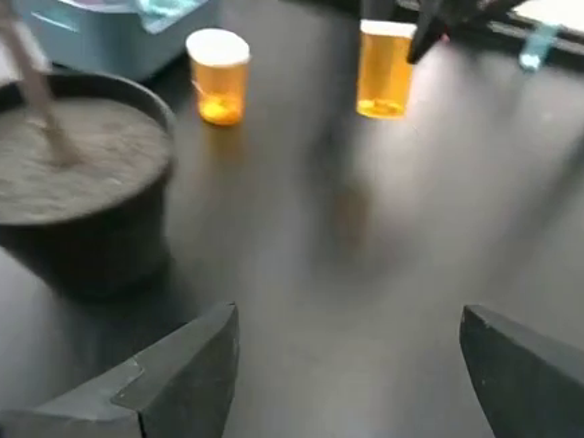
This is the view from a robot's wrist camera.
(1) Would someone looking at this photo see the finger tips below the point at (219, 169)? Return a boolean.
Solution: True
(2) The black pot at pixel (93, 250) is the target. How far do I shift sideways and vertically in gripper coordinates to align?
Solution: Left by 12.6cm; down by 2.4cm
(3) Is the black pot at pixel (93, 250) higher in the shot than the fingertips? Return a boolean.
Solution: True
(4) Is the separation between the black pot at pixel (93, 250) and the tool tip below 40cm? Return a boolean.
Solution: True
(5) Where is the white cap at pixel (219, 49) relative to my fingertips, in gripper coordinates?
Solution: Left by 8.8cm; up by 8.6cm; forward by 29.0cm
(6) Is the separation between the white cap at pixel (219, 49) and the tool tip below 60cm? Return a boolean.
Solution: True
